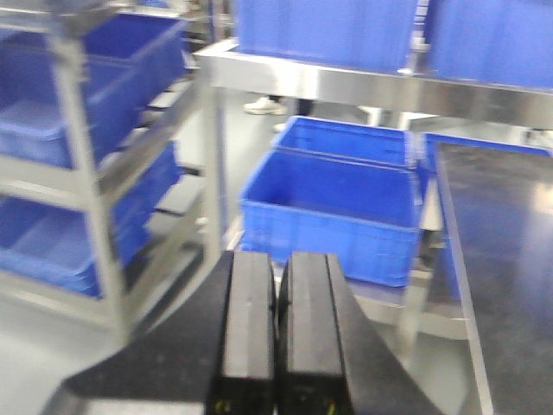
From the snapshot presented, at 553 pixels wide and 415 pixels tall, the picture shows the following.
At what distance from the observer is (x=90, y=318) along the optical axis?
1.279 meters

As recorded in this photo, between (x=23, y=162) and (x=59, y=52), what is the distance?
34.1cm

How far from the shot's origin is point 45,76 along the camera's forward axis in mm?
1075

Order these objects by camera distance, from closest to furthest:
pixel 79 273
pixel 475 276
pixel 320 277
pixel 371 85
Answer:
pixel 320 277 < pixel 475 276 < pixel 371 85 < pixel 79 273

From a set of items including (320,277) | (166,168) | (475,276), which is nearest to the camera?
(320,277)

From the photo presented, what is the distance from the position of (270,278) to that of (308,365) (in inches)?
1.12

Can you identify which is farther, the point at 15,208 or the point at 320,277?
the point at 15,208

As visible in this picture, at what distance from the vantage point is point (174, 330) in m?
0.078

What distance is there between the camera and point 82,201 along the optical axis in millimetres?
1009

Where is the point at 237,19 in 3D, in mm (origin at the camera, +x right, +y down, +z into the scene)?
(-52, -306, 775)

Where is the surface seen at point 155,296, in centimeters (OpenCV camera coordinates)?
(-36.1, 35.2, 140.2)

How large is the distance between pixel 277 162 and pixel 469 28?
0.681 m

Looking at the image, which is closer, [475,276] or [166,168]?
[475,276]

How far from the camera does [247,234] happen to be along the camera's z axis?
1034 millimetres

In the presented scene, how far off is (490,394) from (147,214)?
1242 millimetres

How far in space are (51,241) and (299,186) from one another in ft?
2.561

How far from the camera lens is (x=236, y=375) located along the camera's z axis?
0.240 ft

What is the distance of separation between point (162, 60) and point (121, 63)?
19.0cm

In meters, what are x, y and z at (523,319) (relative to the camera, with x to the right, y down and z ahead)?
(0.233, 0.119, 0.389)

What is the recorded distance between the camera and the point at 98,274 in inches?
48.29

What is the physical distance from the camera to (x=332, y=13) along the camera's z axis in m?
0.741

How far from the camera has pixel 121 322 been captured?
49.16 inches

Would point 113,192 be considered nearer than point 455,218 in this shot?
No
